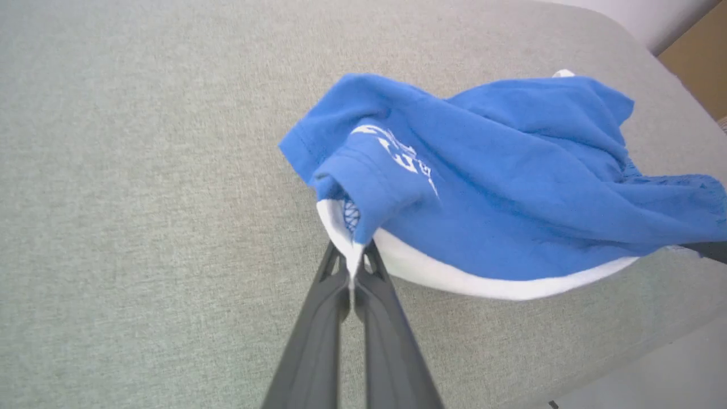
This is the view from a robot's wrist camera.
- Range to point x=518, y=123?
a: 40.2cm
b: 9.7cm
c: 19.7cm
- c
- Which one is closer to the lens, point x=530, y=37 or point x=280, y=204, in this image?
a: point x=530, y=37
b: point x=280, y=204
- b
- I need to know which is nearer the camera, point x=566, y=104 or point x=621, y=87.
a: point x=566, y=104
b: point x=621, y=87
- a
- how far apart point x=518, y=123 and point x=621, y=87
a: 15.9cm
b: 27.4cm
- b
